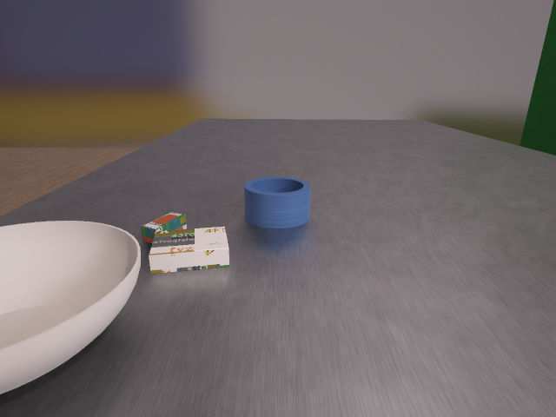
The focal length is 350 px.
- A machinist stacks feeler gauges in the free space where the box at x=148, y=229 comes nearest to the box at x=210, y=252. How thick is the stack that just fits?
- 11 mm
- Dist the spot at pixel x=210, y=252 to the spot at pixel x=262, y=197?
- 128 mm
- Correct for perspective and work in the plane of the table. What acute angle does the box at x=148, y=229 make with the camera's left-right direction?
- 66 degrees
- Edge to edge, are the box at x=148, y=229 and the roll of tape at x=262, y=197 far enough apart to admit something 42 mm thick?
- yes
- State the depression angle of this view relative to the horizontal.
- 20 degrees
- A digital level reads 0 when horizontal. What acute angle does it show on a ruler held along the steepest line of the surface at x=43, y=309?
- 2 degrees
